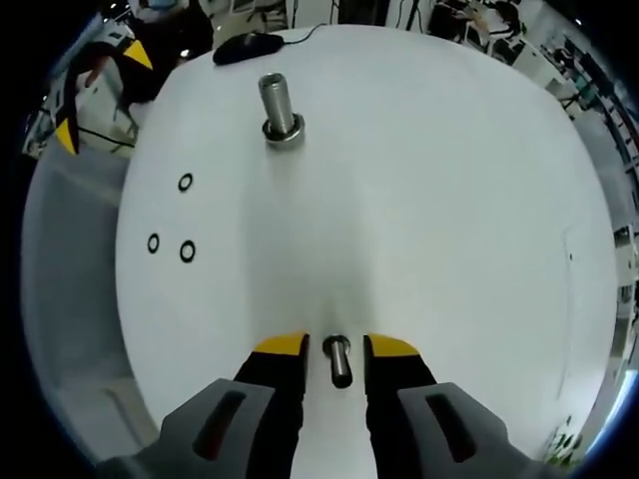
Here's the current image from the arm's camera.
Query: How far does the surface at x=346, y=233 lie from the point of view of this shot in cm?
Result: ~15.3 centimeters.
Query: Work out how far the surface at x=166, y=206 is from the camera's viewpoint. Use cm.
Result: ~15.9 centimeters.
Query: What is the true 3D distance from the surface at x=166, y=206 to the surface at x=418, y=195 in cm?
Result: ~22.9 centimeters.
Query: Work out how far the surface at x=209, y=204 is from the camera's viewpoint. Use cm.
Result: ~15.8 centimeters.
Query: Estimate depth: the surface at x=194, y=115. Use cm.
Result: ~18.1 centimeters.
